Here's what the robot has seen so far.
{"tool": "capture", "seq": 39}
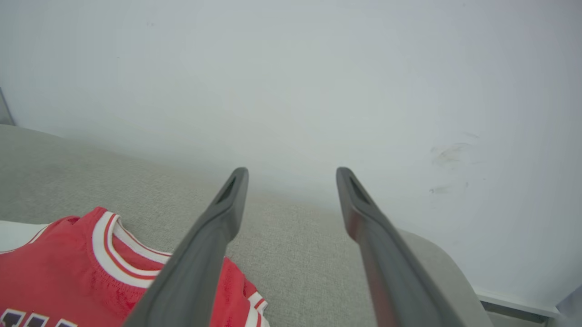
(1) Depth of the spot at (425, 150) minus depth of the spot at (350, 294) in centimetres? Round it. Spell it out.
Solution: Twenty-three centimetres.
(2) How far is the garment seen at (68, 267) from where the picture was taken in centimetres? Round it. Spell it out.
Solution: Nineteen centimetres.
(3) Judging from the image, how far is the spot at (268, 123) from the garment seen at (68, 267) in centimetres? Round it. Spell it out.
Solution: Forty-three centimetres.
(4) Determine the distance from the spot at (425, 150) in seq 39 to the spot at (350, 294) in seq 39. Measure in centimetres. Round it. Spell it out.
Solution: Thirty-eight centimetres.
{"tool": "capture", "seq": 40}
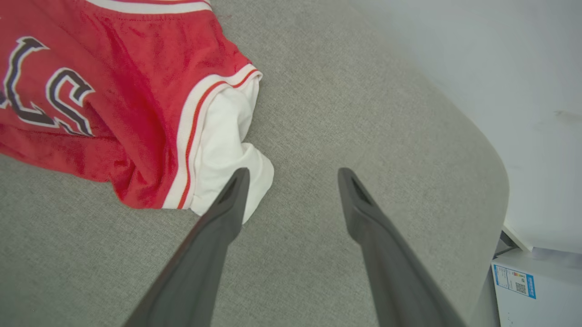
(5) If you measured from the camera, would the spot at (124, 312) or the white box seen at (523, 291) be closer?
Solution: The spot at (124, 312).
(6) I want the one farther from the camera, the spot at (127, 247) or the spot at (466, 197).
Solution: The spot at (466, 197).
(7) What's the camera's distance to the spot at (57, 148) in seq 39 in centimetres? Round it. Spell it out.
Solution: Forty-three centimetres.
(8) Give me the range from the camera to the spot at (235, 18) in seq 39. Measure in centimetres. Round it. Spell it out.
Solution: Forty-six centimetres.
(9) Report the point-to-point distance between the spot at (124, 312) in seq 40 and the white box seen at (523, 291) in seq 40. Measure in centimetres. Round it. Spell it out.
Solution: One hundred three centimetres.
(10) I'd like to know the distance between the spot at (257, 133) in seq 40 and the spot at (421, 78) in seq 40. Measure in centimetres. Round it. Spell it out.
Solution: Twenty-five centimetres.
